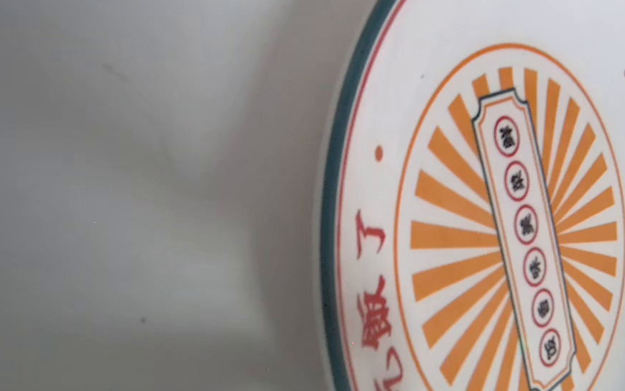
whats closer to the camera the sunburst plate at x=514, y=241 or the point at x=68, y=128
point at x=68, y=128
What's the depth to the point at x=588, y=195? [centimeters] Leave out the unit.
16.0
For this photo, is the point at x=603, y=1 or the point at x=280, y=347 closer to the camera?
point at x=280, y=347
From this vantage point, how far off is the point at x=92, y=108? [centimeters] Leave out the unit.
9.1
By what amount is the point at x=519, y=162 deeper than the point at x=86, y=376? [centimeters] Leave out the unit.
5.5
